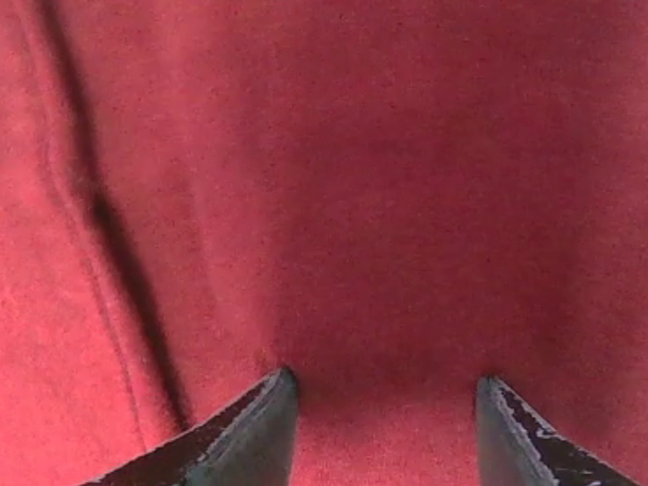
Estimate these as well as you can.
Q: Q: how far are the fingertips from the red cloth near 377,138, in mm? No need to be exact.
A: About 53 mm.
